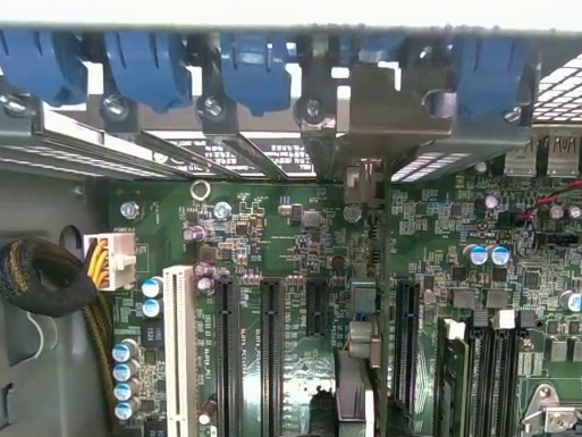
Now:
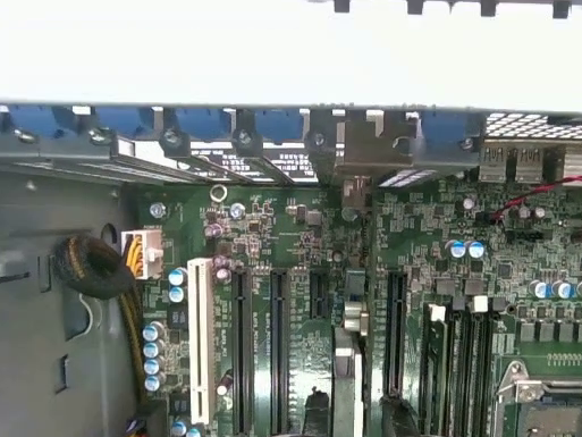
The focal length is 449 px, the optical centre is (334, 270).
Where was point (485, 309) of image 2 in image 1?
[511, 325]
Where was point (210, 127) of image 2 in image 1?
[161, 89]
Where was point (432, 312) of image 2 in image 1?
[450, 329]
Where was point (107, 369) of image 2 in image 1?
[67, 396]
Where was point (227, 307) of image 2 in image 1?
[210, 322]
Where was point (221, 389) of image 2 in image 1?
[204, 418]
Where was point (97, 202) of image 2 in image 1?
[54, 200]
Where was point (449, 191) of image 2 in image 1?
[468, 187]
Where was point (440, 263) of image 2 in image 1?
[458, 271]
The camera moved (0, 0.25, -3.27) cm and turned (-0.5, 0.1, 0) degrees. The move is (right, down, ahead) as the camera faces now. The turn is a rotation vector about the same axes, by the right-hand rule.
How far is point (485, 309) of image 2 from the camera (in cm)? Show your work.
In image 1: (511, 325)
Lens distortion: small
Without the rotation = (511, 325) rotated by (0.5, -0.1, 0) degrees = (510, 321)
Parallax in x = 510 - 485 = 25 px
Pixels from centre = 510 - 334 = 176 px
Depth = (focal length × move right - pixels from centre × move ahead) / parallax = (449 × 0 - 176 × (-3.27)) / 25 = (0 - (-575.52)) / 25 = 575.52 / 25 = 23.0 cm
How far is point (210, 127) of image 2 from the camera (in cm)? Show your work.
In image 1: (161, 89)
Lens distortion: small
Without the rotation = (161, 89) rotated by (0.5, -0.1, 0) degrees = (159, 84)
Parallax in x = 159 - 210 = -51 px
Pixels from centre = 159 - 334 = -175 px
Depth = (focal length × move right - pixels from centre × move ahead) / parallax = (449 × 0 - (-175) × (-3.27)) / (-51) = (0 - 572.25) / (-51) = -572.25 / (-51) = 11.2 cm
